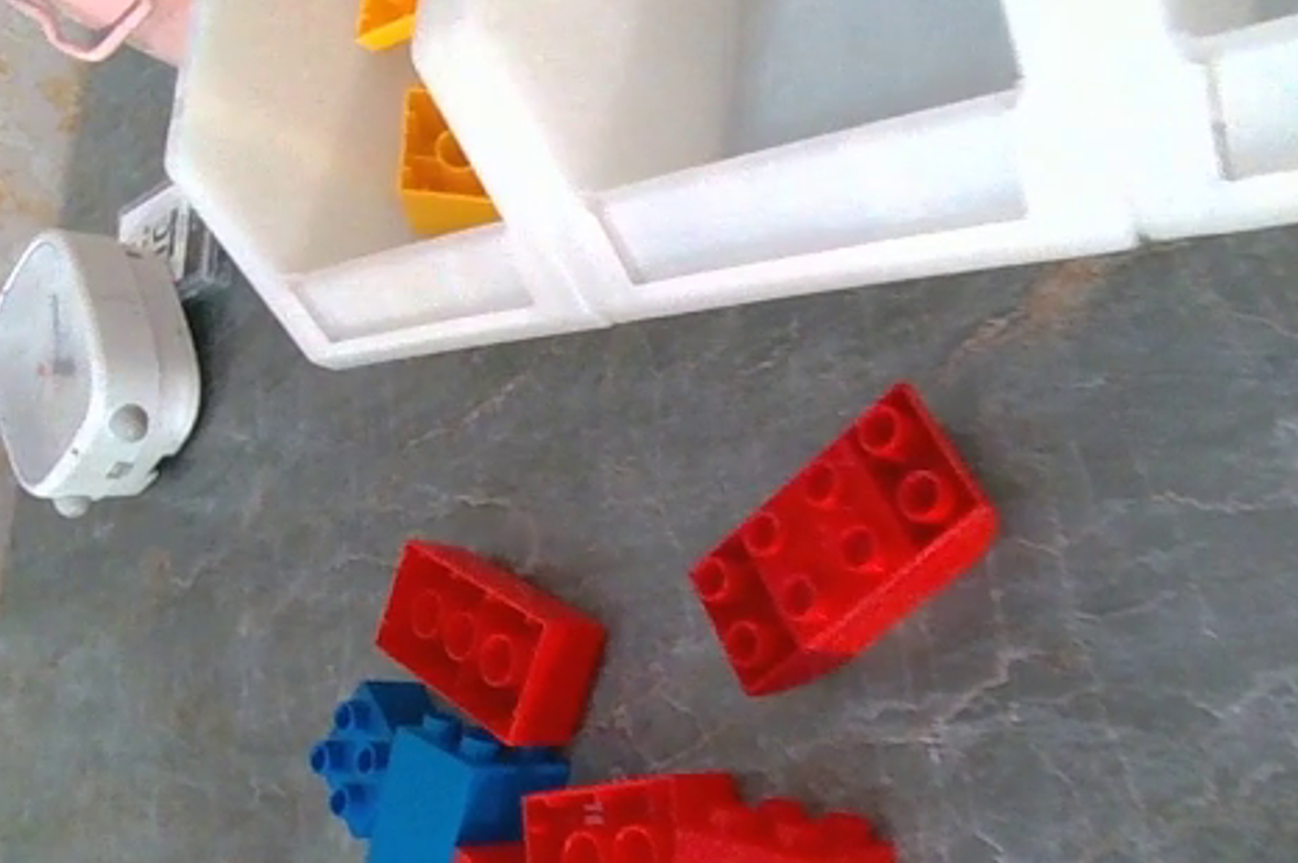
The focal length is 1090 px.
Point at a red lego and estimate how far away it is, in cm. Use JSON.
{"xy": [889, 516], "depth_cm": 20.6}
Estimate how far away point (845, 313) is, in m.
0.241
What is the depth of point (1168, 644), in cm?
19.0
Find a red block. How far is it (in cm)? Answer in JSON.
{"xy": [491, 641], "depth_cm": 26.9}
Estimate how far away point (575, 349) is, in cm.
29.5
